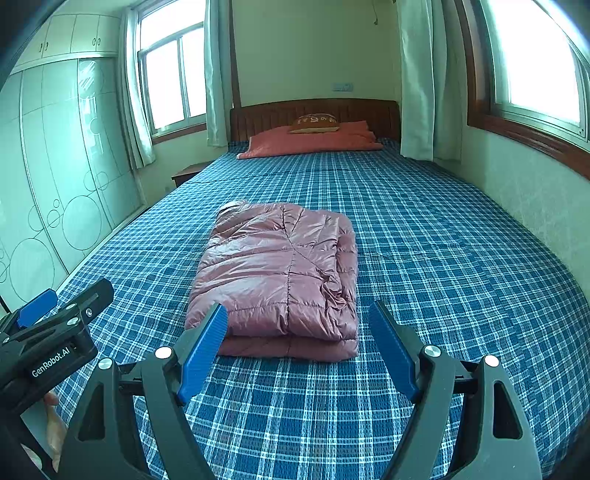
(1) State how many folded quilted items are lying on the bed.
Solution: There is one folded quilted item on the bed.
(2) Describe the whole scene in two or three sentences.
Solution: A bedroom is seen from behind a black gripper with blue pads, facing a bed covered in a blue and white plaid sheet. A folded, shiny mauve quilted item lies on the bed, and a red pillow rests by the wooden headboard. There are windows with pale curtains and a pale, glossy wardrobe on the left.
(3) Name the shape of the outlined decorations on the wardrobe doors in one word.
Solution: Circular
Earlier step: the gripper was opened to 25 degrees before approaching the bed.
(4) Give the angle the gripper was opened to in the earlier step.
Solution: 25 degrees
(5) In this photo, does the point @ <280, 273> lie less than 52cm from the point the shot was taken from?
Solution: yes
